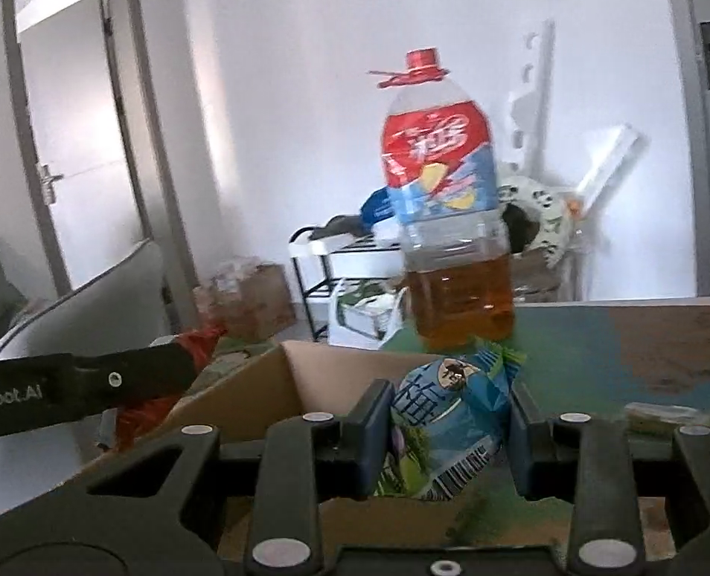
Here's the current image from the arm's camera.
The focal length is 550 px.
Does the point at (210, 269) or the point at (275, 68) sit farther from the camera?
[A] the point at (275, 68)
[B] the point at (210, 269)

B

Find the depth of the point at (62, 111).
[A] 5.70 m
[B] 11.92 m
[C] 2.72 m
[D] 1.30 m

C

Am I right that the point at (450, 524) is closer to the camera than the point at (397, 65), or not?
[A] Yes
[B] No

A

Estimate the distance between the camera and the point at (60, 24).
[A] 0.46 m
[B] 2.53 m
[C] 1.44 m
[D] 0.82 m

B

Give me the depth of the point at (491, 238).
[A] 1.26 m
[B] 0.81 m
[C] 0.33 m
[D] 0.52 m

D

